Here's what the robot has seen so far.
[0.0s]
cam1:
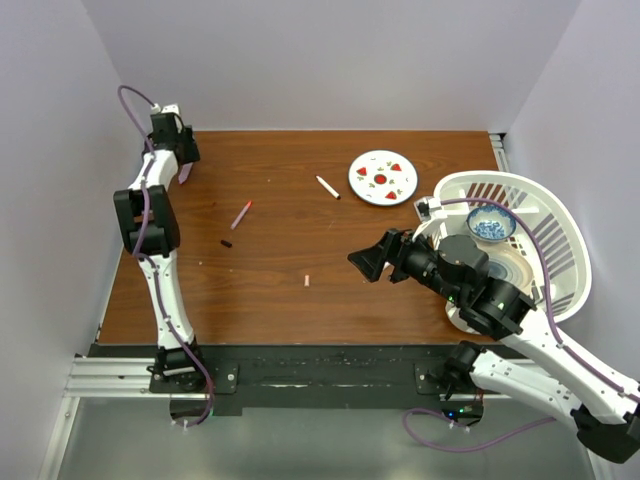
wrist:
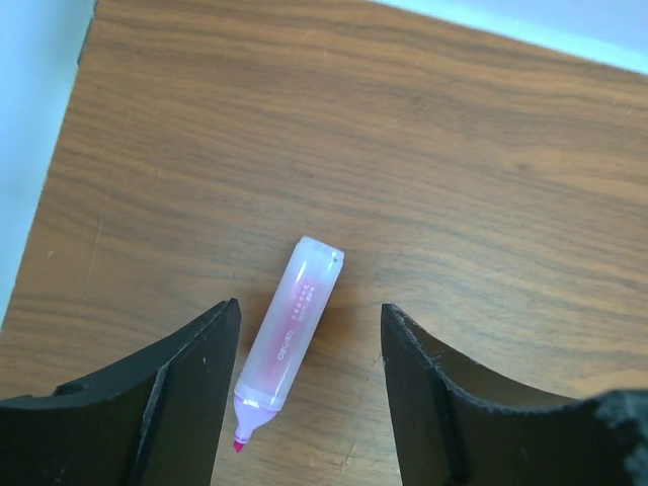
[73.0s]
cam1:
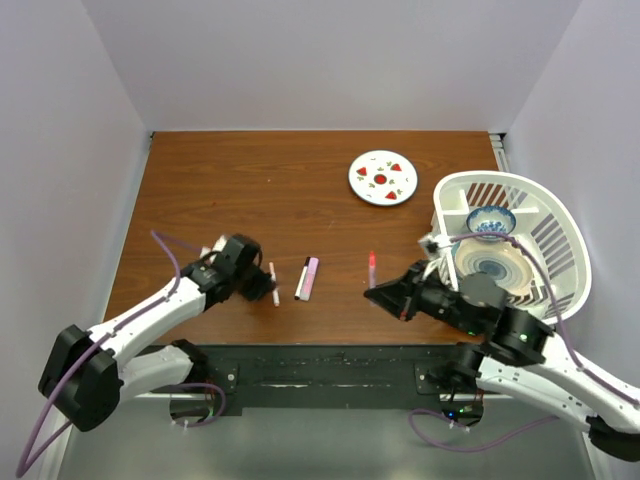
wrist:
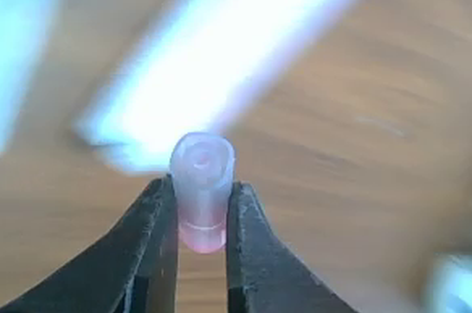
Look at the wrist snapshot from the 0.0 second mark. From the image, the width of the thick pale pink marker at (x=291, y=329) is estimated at 0.02 m.
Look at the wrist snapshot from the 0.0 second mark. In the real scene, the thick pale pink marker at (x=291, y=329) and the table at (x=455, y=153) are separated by 0.11 m, point to point.
